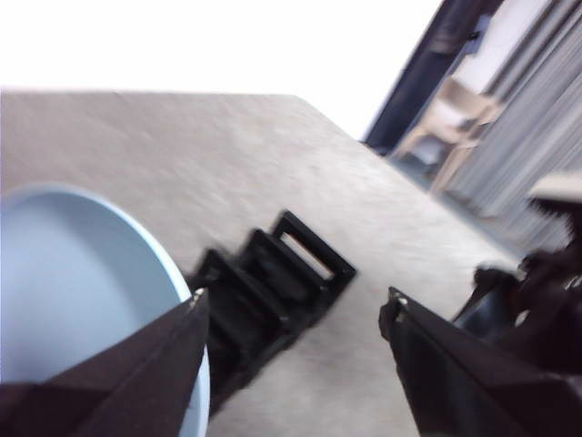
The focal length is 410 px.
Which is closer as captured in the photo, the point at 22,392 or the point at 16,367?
the point at 22,392

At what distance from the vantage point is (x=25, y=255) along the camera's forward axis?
267mm

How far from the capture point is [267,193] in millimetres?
683

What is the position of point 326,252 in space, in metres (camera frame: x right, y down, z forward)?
(0.033, 0.039, 0.484)

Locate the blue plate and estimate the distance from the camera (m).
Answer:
(82,291), 0.258 m

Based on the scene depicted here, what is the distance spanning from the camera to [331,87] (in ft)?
4.22

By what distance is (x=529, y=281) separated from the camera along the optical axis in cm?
26.2

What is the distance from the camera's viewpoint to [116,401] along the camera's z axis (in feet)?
0.26

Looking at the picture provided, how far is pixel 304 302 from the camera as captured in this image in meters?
0.47

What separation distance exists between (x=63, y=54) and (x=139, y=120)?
0.448ft

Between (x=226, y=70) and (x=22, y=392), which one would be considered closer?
(x=22, y=392)

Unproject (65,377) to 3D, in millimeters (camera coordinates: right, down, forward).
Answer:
(-45, 31, 80)

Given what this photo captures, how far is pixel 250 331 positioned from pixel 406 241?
451 mm

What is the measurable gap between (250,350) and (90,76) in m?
0.52

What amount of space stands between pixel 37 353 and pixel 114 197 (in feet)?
0.91

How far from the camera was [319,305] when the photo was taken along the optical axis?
0.47m

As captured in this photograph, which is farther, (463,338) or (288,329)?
(288,329)

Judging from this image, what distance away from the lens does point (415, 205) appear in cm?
91.9
